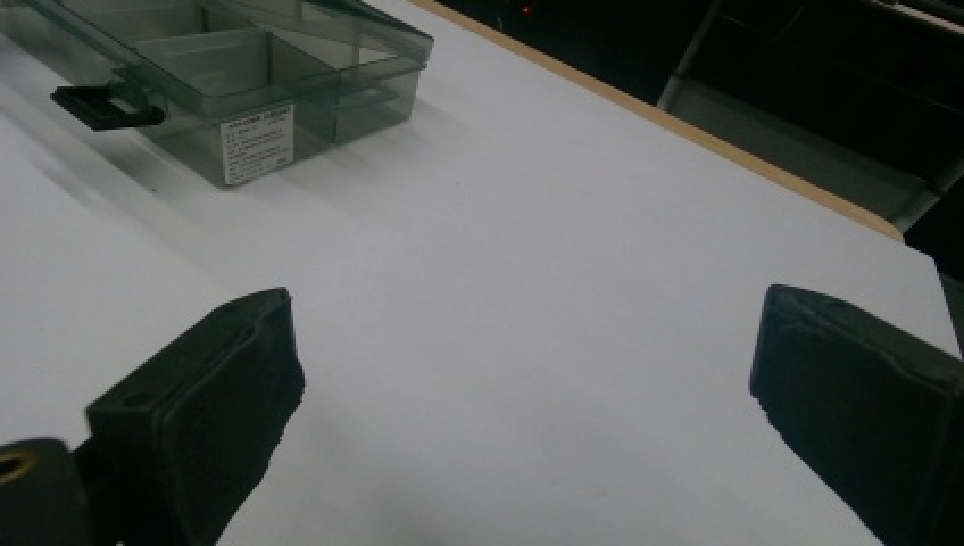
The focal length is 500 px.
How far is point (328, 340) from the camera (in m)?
0.167
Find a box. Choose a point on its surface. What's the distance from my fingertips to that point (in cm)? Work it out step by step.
Where the fingertips would meet: at (520, 302), depth: about 11.2 cm
Box: at (260, 51), depth: about 23.8 cm
Ahead = object depth - fingertip depth = 23.8 - 11.2 = 12.6 cm
Right of the fingertips: about -11.6 cm
Down from the fingertips: about -11.4 cm
Total distance = sqrt(ahead^2 + right^2 + down^2) = sqrt(12.6^2 + (-11.6)^2 + (-11.4)^2) = 20.6 cm
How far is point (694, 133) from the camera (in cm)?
46.4
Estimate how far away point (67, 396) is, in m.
0.132
